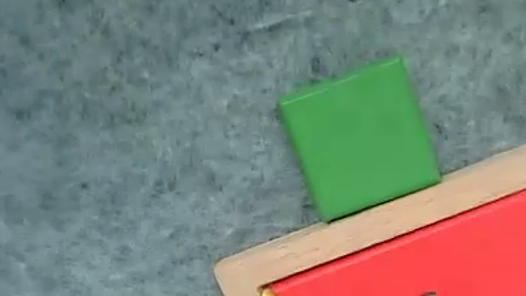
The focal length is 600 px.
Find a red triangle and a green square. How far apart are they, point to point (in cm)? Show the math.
Red triangle: at (479, 257), depth ≈ 17.0 cm
Green square: at (356, 124), depth ≈ 16.3 cm
Gap in the image plane ≈ 5.0 cm
Depth gap = 17.0 − 16.3 = 0.7 cm
Total distance = √(gap in the image plane² + depth gap²) = √(5.0² + 0.7²) = 5.0 cm
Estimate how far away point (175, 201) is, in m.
0.18
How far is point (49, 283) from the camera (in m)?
0.19
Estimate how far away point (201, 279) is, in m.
0.19
